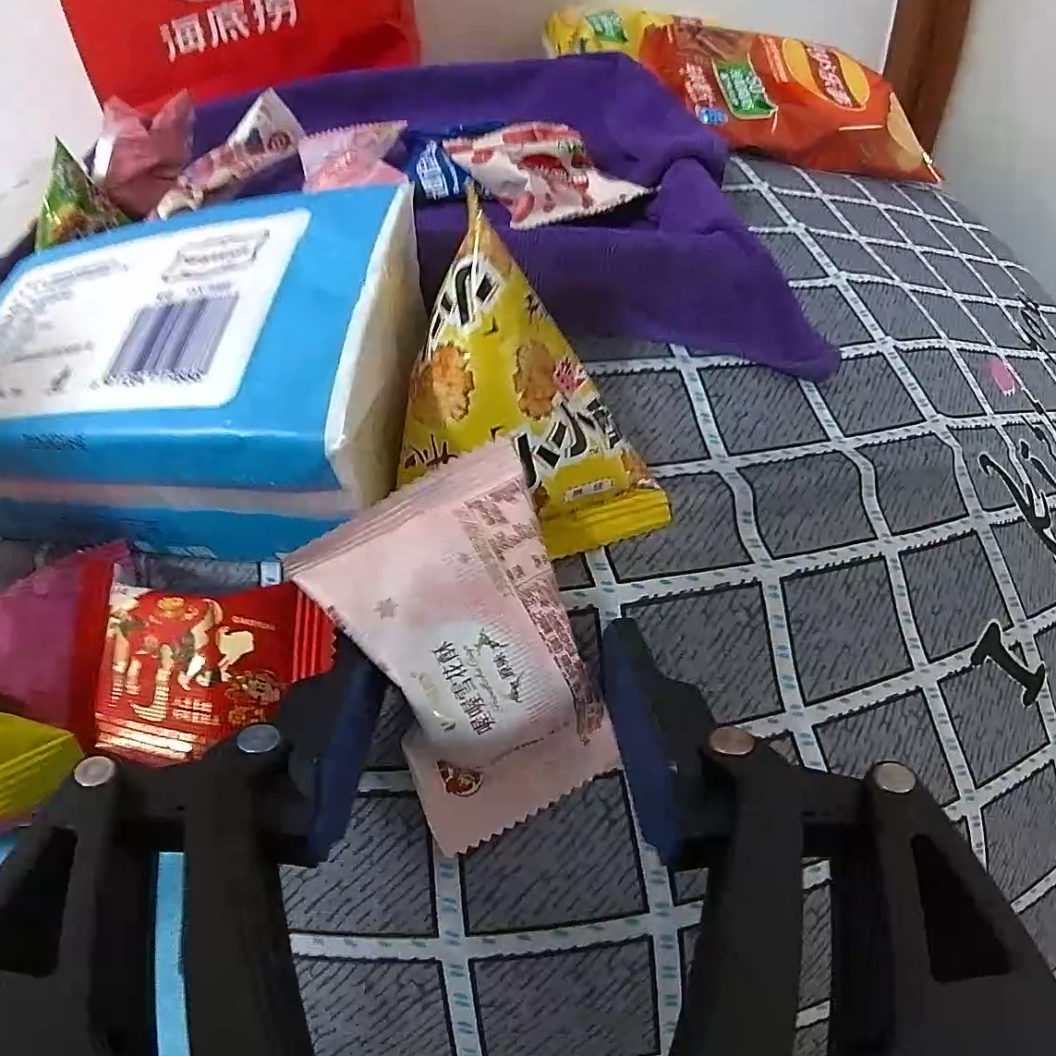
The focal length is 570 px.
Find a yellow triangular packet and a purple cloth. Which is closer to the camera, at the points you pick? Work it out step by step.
Yellow triangular packet: at (513, 404), depth ≈ 11.9 cm
Purple cloth: at (679, 265), depth ≈ 15.7 cm
Depths: 11.9 < 15.7
Closer: yellow triangular packet
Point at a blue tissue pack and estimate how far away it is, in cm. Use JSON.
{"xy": [162, 376], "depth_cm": 10.1}
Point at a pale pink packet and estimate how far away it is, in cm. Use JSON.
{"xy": [485, 653], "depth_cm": 10.3}
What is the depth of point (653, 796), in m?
0.072
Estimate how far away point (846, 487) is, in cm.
14.4
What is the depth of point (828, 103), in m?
0.234
